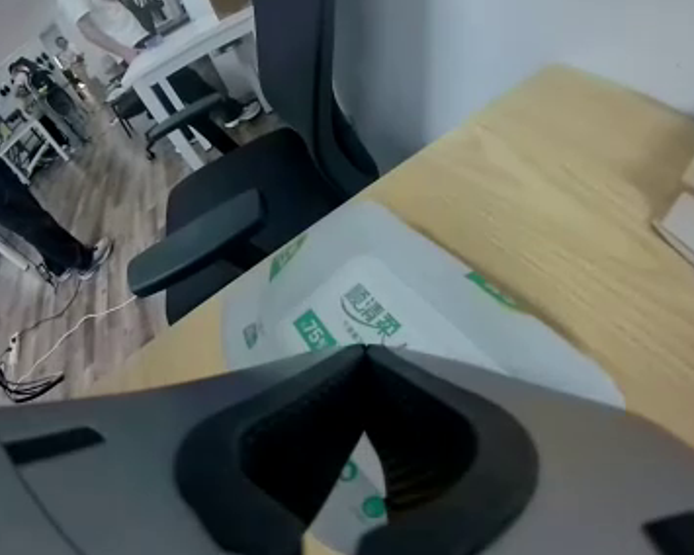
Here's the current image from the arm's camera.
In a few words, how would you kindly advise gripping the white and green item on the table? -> Gently, without squashing it
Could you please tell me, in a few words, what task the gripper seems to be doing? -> Picking up a soft pack
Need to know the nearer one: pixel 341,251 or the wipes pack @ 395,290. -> The wipes pack @ 395,290.
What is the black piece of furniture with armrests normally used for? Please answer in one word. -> Sitting
